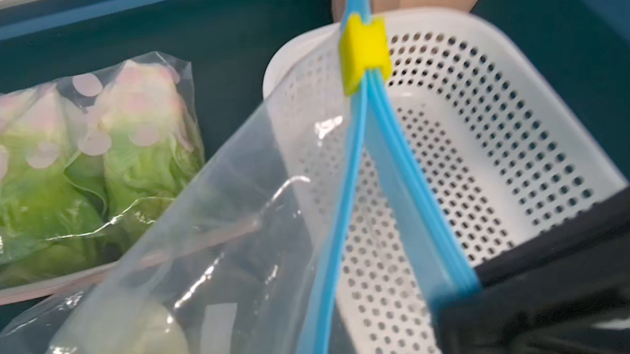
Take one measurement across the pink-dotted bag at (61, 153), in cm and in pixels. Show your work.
True span ≈ 16.2 cm
Endpoints: (43, 83), (93, 277)
Span in pixels = √((93 - 43)² + (277 - 83)²) = 200 px
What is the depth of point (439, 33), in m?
0.338
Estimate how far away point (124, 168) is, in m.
0.268
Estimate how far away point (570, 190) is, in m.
0.296
